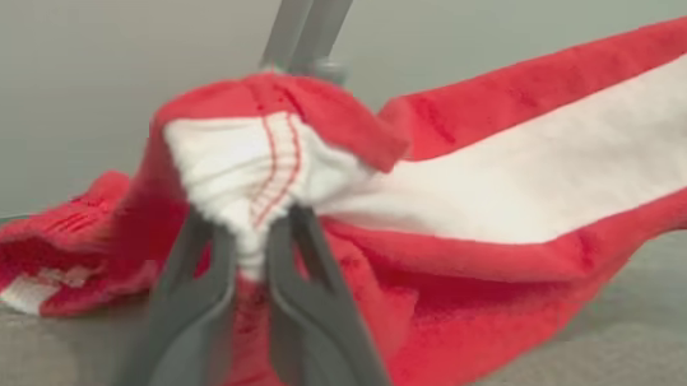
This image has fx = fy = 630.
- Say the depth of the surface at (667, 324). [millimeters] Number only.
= 244
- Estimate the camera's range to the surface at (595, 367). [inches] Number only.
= 8.3
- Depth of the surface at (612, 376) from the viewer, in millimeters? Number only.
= 210
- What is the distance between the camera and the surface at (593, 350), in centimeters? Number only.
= 21.6
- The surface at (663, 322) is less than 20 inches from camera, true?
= yes
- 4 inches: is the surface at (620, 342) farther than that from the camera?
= yes
